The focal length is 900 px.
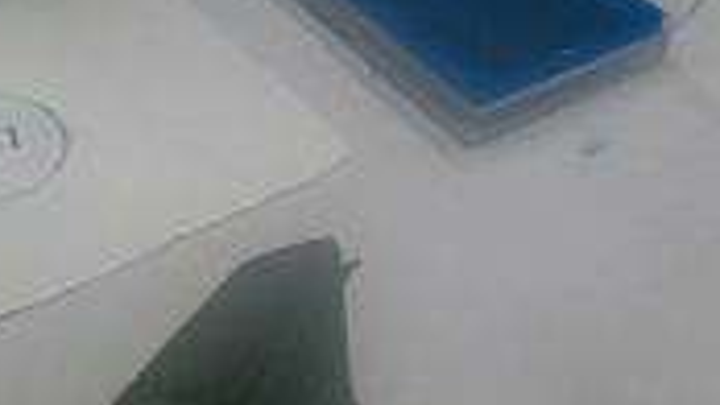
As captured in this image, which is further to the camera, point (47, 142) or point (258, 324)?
point (47, 142)

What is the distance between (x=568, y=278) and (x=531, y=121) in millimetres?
59

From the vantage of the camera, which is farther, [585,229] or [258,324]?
[585,229]

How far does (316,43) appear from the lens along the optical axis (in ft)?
0.905

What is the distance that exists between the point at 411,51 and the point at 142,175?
0.256 feet

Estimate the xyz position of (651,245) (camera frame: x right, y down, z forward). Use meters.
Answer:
(0.076, 0.011, 0.227)

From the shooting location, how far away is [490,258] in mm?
219

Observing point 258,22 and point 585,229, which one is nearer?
point 585,229

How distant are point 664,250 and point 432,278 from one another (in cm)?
6.4

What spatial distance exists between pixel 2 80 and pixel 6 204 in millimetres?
45

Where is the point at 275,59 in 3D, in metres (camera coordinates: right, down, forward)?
(-0.022, -0.040, 0.267)

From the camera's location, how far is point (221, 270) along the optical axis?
0.689ft

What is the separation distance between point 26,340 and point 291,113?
9.1 centimetres

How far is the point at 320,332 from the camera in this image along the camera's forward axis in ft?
0.288

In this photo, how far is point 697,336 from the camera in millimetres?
205

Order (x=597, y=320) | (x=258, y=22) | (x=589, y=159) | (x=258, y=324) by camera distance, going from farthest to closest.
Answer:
(x=258, y=22), (x=589, y=159), (x=597, y=320), (x=258, y=324)

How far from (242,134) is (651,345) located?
11.7 centimetres

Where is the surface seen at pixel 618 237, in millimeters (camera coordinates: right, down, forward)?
(68, 9, 228)

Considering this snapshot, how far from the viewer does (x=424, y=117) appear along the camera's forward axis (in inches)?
10.07

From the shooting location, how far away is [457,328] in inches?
7.98

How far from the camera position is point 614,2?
282 mm

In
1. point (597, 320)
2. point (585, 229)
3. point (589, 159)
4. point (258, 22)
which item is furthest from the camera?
point (258, 22)

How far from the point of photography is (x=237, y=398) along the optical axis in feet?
0.233
